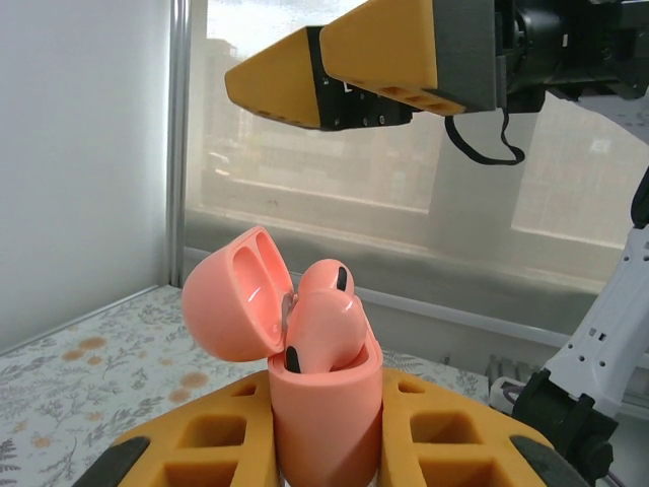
Is the gap between the camera and the charging case located at (325, 426) smaller than 0.1 m? Answer: yep
Tell me the distance between the charging case located at (325, 426) and the spot at pixel (337, 204). In metres, please. Answer: Roughly 0.808 m in a straight line.
Of the spot at pixel (478, 45) and the earbuds located at (322, 321), which has the smaller depth? Answer: Pretty sure it's the earbuds located at (322, 321).
I want the one farther from the camera, the spot at pixel (337, 204) or the spot at pixel (48, 461). Answer: I'd go with the spot at pixel (337, 204).
how far between the spot at pixel (225, 342) and the earbuds located at (322, 321)
In metres, please. Answer: Looks like 0.017 m.
Camera-to-spot at pixel (225, 342) range? In metres, please. Answer: That's 0.066 m.
Pick the farther one: the spot at pixel (622, 270) or the spot at pixel (130, 299). Answer: The farther one is the spot at pixel (130, 299).
Distance of the spot at pixel (524, 215) relative to the spot at pixel (130, 299)? In metres, please. Answer: About 0.804 m apart.
